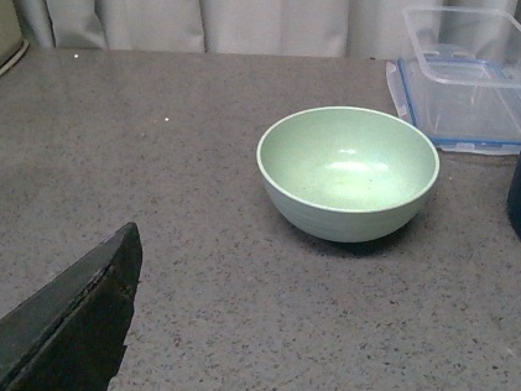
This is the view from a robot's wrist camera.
Tell me the gap between the fingertips and the bowl at (349, 173). Answer in m.

0.327

